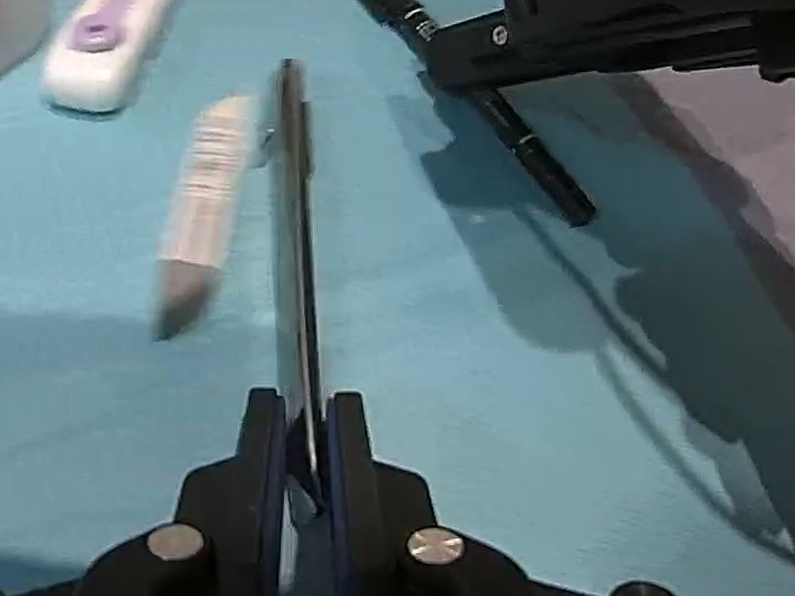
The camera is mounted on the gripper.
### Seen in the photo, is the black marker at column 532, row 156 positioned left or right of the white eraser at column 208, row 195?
right

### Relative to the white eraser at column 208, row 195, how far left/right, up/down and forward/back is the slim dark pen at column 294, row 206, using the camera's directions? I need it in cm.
right: 1.8 centimetres, then down: 0.2 centimetres, then forward: 1.3 centimetres

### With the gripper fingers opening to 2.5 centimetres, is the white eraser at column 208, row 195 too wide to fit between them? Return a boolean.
false

